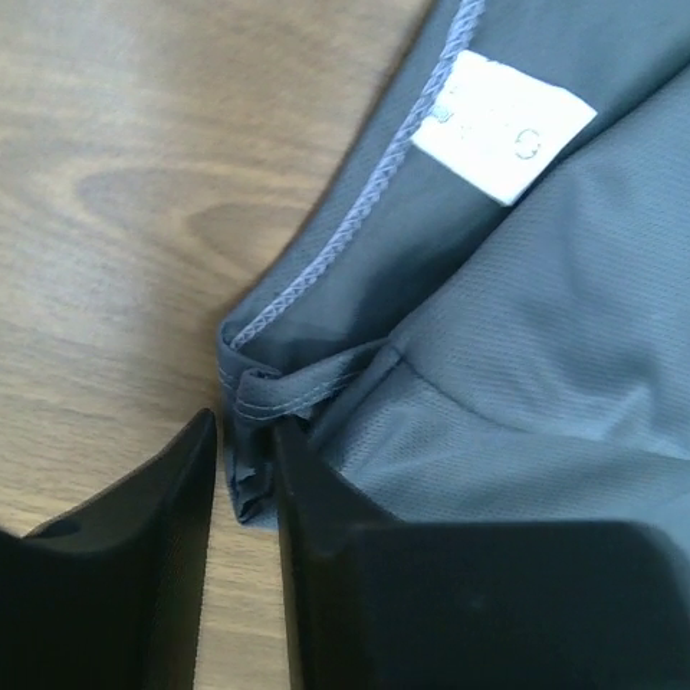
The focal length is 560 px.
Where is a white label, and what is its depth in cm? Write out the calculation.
Position in the image: (499, 122)
Endpoints: (444, 87), (552, 159)
Span in the image = sqrt((552 - 444)^2 + (159 - 87)^2) = 130 px
Physical span ≈ 2.9 cm
Distance from the camera = focal length * physical span / span in the image = 560 * 2.9 / 130 = 12.5 cm
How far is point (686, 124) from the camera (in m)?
0.123
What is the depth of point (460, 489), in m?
0.161
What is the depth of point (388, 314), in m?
0.143
